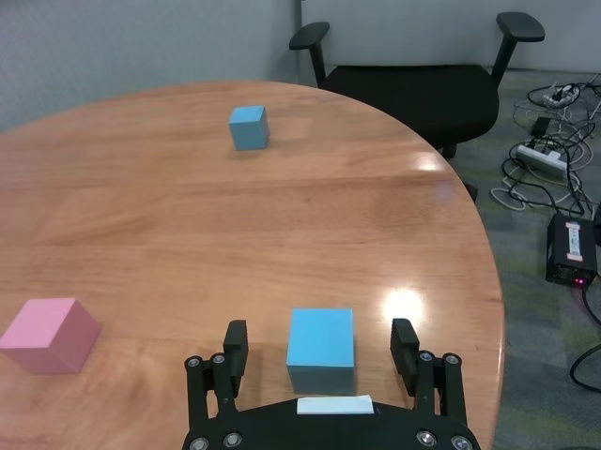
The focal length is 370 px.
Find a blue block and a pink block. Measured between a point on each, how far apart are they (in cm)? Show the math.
Blue block: pixel (249, 127), depth ≈ 33.6 cm
Pink block: pixel (51, 337), depth ≈ 18.5 cm
Difference in the image plane ≈ 16.9 cm
Depth difference = 33.6 - 18.5 = 15.1 cm
Straight-line distance = sqrt(difference in the image plane^2 + depth difference^2) = sqrt(16.9^2 + 15.1^2) = 22.7 cm
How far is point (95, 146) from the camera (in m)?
0.401
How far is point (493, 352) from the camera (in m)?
0.180
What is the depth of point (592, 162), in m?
1.445
